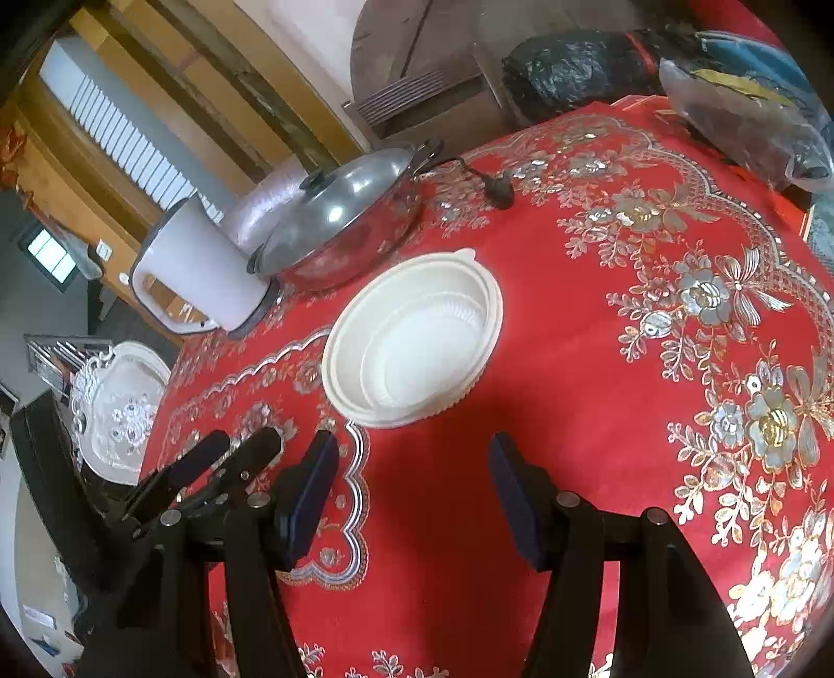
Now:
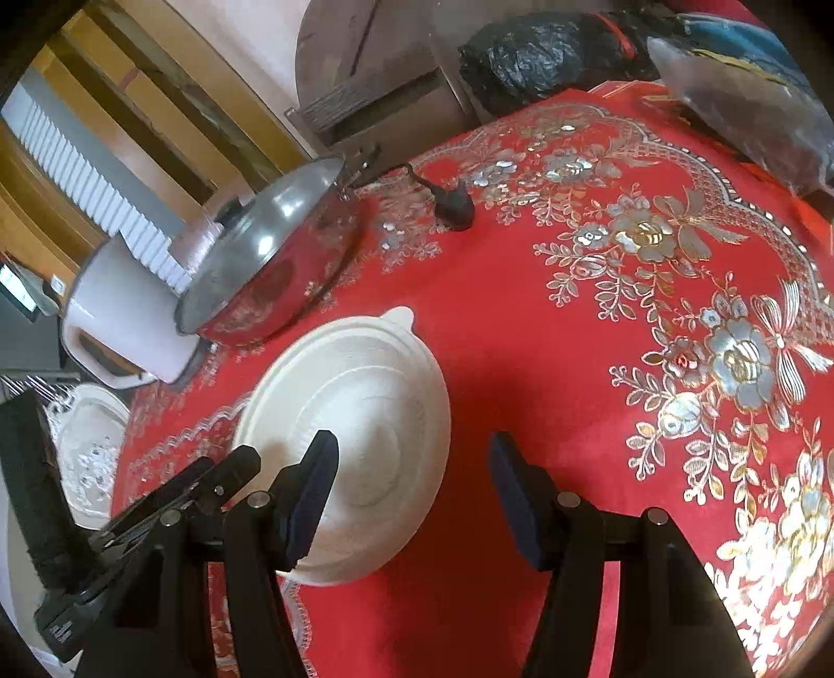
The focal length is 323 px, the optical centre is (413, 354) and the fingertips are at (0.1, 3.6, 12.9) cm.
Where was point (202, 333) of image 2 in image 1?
[282, 276]
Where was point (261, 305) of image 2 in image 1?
[340, 256]
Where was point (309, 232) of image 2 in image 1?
[385, 203]
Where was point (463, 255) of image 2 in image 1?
[505, 226]
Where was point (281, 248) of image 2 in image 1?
[362, 214]
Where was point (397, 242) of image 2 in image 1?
[454, 216]
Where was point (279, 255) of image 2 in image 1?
[360, 219]
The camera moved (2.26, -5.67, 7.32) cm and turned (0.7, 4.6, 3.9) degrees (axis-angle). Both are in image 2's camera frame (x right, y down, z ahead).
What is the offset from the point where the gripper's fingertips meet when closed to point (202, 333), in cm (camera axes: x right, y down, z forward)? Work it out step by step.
Match in image 1: (282, 276)
Lens distortion: too large to triangulate
Depth ≈ 26.0 cm
Right of the camera ≈ -20.1 cm
Down from the camera ≈ -2.0 cm
From the fingertips = (right, down, depth) - fingertips = (-20.1, -2.0, 26.0) - (0.1, 3.6, 12.9) = (-20.2, -5.6, 13.1) cm
Is that point where the fingertips would close? no
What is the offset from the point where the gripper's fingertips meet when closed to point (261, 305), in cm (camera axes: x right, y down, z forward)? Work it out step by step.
Match in image 1: (340, 256)
Lens distortion: too large to triangulate
Depth ≈ 25.3 cm
Right of the camera ≈ -13.0 cm
Down from the camera ≈ -4.2 cm
From the fingertips = (right, down, depth) - fingertips = (-13.0, -4.2, 25.3) - (0.1, 3.6, 12.9) = (-13.1, -7.8, 12.4) cm
Is that point where the fingertips would close? no
